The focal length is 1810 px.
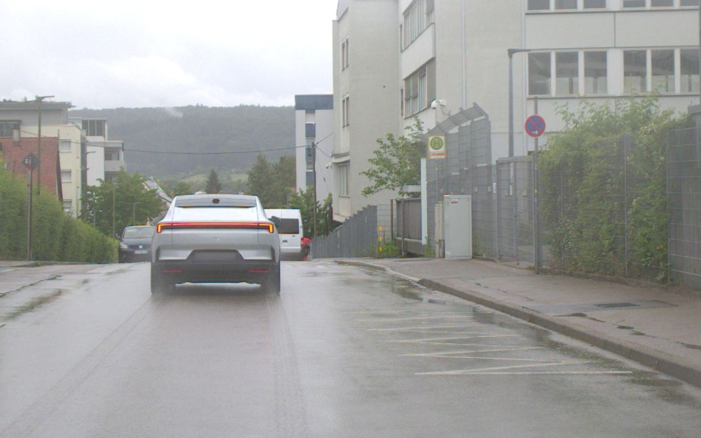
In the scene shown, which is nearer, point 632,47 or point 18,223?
point 18,223

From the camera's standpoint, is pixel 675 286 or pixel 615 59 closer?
pixel 675 286

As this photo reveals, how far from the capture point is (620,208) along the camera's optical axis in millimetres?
27921

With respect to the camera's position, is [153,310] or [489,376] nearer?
[489,376]

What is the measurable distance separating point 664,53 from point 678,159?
4900 cm

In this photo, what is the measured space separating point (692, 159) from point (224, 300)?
707 centimetres

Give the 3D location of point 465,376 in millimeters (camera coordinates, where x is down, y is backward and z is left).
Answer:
(1260, -14651, -927)

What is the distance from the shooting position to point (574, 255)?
31623 mm

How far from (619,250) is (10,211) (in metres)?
29.6

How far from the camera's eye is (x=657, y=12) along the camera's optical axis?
72.0m

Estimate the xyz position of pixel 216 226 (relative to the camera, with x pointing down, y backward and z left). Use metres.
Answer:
(0.11, -26.29, 1.94)

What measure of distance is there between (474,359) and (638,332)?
2898 mm

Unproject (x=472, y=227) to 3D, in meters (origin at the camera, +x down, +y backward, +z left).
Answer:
(0.20, -42.15, -2.84)

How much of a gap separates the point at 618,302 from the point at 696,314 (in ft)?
8.72

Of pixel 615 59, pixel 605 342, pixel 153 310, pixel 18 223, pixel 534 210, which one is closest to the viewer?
pixel 605 342

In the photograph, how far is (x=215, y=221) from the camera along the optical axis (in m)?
26.6

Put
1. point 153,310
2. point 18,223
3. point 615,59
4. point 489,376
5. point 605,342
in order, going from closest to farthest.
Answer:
1. point 489,376
2. point 605,342
3. point 153,310
4. point 18,223
5. point 615,59

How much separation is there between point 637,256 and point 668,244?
2193mm

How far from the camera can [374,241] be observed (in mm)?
79373

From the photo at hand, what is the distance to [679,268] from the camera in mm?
23976

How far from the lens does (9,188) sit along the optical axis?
54096 mm

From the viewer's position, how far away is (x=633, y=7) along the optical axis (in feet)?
237

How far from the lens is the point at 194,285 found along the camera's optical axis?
2677 centimetres
